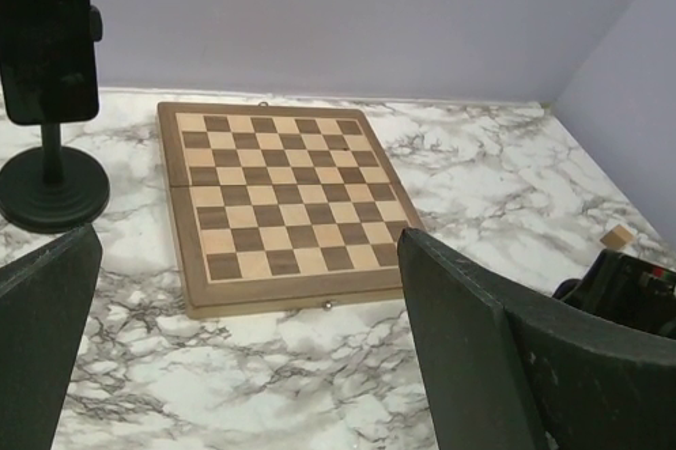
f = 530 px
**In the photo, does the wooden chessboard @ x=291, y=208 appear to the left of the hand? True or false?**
False.

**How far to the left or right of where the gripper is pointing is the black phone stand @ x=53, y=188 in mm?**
214 mm left.

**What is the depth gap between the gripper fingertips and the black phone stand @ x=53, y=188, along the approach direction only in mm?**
255 mm.

